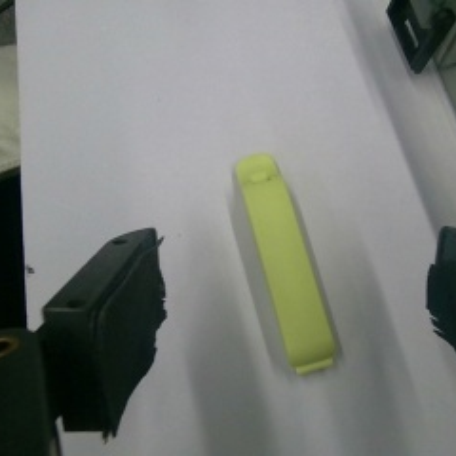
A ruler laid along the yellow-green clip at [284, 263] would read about 0.068 meters.
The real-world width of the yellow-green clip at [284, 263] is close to 0.013 meters.
